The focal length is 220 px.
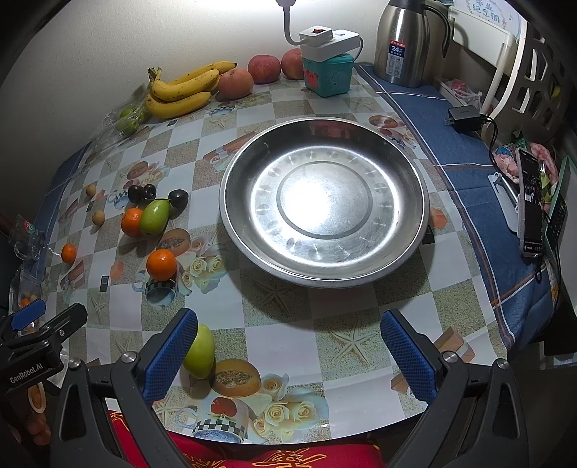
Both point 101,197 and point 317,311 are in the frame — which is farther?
point 101,197

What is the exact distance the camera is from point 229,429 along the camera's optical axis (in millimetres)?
145

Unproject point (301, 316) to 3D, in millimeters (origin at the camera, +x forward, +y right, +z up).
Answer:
(207, 14, -67)

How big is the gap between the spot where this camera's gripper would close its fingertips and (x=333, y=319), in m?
0.091

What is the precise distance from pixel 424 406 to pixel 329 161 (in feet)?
1.038

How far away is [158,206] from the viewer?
243mm

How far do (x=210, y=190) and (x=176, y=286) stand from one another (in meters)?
0.133

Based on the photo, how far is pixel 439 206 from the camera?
23.7cm

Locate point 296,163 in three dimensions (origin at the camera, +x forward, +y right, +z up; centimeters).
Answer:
(28.2, 1.2, 11.4)

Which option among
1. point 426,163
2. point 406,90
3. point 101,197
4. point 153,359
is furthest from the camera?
point 406,90

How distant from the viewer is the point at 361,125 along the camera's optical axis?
0.850 feet

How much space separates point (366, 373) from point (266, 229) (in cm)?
18.4

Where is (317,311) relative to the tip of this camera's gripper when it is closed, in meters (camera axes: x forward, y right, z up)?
(0.078, 0.028, -0.026)

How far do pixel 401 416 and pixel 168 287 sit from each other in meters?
0.289

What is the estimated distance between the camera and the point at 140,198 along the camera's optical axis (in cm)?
28.6

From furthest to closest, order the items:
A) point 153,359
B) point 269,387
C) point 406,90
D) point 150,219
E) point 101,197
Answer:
point 406,90
point 101,197
point 150,219
point 269,387
point 153,359

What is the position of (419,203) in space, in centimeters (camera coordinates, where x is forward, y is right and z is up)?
(21.3, 14.7, 5.0)

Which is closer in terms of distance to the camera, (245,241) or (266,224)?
(245,241)

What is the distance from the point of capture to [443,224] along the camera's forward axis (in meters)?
0.227

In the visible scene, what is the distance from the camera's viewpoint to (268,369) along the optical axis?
18.6cm

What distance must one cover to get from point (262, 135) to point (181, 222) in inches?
6.17

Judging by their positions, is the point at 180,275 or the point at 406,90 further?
the point at 406,90

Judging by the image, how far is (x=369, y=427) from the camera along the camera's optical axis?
0.477 ft

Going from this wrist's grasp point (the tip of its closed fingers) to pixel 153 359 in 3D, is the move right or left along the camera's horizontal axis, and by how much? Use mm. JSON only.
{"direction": "left", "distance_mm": 52}

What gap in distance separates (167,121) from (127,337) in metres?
0.431

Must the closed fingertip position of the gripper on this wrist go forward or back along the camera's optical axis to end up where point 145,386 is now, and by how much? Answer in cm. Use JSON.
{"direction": "back", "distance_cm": 7.5}

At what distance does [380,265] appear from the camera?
19.1cm
